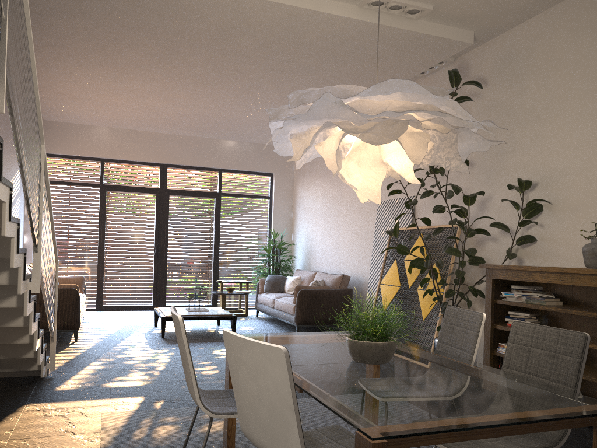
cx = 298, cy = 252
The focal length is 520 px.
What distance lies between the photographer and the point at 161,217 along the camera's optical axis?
10.3 m

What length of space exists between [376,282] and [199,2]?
4.32 m

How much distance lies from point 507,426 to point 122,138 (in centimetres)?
958

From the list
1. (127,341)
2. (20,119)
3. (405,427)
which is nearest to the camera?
(405,427)

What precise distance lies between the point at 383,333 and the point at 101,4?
415 cm

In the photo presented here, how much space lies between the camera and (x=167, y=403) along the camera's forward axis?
4.07m

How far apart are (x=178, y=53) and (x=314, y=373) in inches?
189

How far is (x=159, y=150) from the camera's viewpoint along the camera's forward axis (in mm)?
10129

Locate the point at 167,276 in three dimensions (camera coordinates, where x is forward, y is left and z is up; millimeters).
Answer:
(10380, 2632, -478)

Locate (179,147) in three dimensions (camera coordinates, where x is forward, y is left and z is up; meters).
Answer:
(10.27, 2.36, 2.09)

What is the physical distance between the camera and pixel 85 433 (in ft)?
11.0

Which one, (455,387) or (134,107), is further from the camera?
(134,107)

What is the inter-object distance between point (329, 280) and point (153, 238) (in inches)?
159

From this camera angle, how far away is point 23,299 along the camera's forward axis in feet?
11.3

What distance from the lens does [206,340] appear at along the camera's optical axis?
6986mm

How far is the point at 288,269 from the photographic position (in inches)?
437

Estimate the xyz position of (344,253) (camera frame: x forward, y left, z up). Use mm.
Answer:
(8660, -778, -17)

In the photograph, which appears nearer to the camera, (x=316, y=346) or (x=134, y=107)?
(x=316, y=346)

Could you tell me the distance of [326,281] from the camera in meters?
8.24

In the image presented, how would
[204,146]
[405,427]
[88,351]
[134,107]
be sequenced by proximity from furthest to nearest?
[204,146] > [134,107] > [88,351] > [405,427]

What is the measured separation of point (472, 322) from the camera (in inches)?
114

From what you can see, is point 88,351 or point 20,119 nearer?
point 20,119

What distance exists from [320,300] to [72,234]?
16.9 ft
